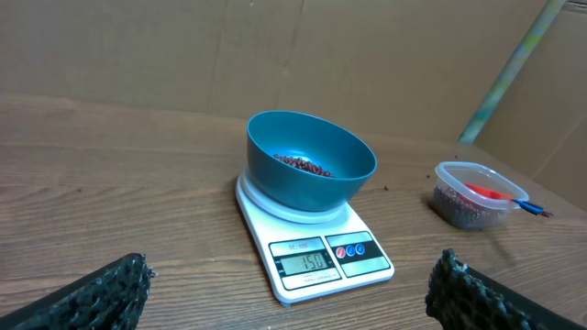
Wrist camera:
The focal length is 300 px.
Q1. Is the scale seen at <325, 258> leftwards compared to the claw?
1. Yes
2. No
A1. 2

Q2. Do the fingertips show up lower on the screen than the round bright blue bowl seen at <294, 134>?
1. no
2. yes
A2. 2

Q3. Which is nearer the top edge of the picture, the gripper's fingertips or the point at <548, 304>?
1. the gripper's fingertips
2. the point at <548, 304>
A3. 1

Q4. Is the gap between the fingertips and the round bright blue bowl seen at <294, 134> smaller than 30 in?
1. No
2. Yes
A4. 2

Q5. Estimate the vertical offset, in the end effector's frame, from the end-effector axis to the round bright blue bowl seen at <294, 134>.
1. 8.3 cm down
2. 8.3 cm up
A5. 1

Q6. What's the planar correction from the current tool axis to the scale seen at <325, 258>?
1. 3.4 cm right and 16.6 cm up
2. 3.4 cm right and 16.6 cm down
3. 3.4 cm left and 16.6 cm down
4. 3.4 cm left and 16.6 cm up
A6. 2

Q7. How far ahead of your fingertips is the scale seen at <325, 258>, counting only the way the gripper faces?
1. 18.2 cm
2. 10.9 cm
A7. 1

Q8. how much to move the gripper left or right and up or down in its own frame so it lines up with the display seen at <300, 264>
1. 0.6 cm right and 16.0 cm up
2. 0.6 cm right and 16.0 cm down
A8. 2

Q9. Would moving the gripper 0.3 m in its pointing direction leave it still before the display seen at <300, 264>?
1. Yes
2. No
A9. 2

